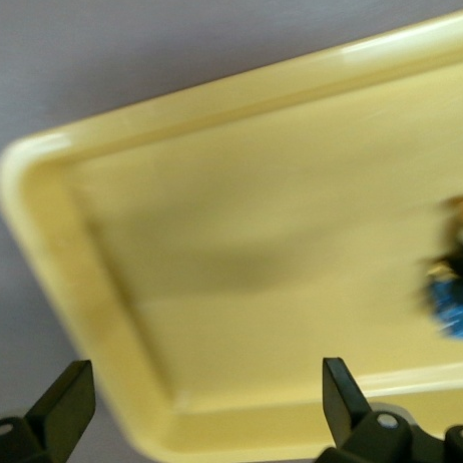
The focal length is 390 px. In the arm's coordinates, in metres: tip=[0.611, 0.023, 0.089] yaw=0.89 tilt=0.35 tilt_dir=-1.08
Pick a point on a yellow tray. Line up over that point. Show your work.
Yellow tray: at (233, 232)
Spot straight below the gripper: (235, 258)
Gap right in the picture ≈ -0.001 m
Gap up in the picture ≈ 0.019 m
Picture right, in the arm's axes = (cos(yaw), sin(yaw)) = (cos(0.89), sin(0.89)) = (0.629, 0.777)
Picture up, in the arm's axes = (-sin(yaw), cos(yaw)) = (-0.777, 0.629)
Move = gap right × picture right + gap up × picture up = -0.001 × (0.629, 0.777) + 0.019 × (-0.777, 0.629) = (-0.015, 0.011) m
Target = tip + move = (0.611, 0.023) + (-0.015, 0.011) = (0.596, 0.034) m
Length of the move = √((-0.015)² + 0.011²) = 0.019 m
Already lined up (within 0.02 m)? 0.019 < 0.02, so yes
